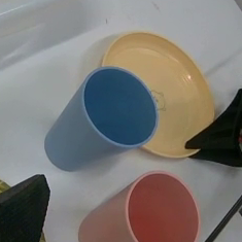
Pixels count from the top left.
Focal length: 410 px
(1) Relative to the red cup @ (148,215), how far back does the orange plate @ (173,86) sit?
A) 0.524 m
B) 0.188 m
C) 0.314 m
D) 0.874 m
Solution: B) 0.188 m
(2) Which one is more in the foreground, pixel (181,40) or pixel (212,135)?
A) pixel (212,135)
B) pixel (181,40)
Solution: A) pixel (212,135)
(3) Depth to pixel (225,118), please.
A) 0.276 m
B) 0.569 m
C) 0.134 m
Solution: B) 0.569 m
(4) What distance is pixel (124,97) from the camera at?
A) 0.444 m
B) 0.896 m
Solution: A) 0.444 m
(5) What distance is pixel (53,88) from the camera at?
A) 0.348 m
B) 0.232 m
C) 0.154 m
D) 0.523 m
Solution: D) 0.523 m
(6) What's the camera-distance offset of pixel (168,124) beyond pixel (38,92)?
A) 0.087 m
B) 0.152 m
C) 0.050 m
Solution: A) 0.087 m
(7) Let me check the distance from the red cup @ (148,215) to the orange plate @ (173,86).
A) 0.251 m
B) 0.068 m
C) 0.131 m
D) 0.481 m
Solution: A) 0.251 m
